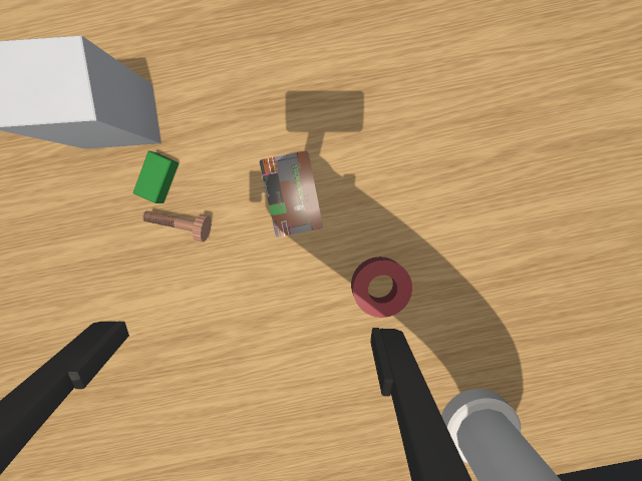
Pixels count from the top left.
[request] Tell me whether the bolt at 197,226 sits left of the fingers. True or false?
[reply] true
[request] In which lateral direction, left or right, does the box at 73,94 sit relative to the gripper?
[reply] I'm going with left.
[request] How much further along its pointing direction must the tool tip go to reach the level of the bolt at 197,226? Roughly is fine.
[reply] Estimated 20 cm.
